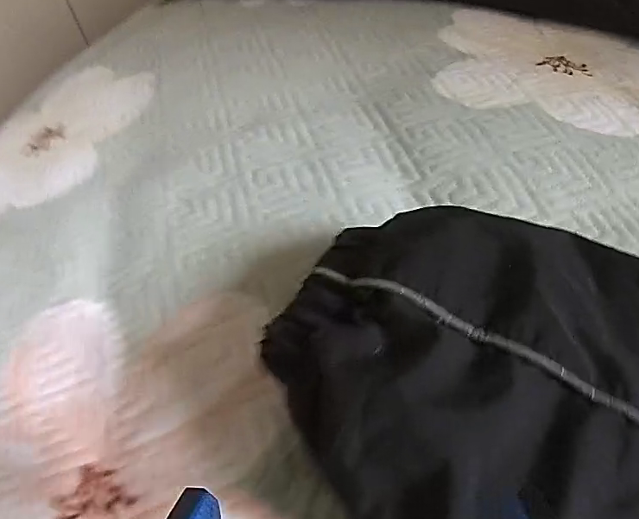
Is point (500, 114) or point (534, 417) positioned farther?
point (500, 114)

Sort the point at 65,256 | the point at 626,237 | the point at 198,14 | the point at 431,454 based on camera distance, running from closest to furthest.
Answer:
the point at 431,454 → the point at 626,237 → the point at 65,256 → the point at 198,14

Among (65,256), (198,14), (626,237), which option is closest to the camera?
(626,237)

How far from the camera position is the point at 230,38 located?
0.447 meters

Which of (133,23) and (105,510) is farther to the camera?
(133,23)

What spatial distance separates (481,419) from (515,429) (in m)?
0.012

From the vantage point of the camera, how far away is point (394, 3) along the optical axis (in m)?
0.443

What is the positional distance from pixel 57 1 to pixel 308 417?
122.8 centimetres

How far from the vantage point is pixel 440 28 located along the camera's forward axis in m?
0.399

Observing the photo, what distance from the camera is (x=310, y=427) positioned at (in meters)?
0.170

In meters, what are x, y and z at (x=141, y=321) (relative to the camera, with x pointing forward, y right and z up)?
(0.258, -0.090, -0.029)

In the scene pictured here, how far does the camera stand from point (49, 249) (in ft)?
1.026

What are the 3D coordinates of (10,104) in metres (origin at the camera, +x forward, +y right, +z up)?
(1.008, -0.683, 0.370)

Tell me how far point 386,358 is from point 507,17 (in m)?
0.360

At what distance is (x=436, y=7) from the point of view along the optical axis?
427 millimetres

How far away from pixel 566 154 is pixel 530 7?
7.48 inches

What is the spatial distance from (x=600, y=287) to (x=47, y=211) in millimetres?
341

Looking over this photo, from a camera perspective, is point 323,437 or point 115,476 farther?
point 115,476

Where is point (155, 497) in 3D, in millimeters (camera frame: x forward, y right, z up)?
(196, -70, -95)

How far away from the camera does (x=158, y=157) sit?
34.6 centimetres

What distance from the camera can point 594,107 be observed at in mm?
311

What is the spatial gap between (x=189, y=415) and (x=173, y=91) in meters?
0.281

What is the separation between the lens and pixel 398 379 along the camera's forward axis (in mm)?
171
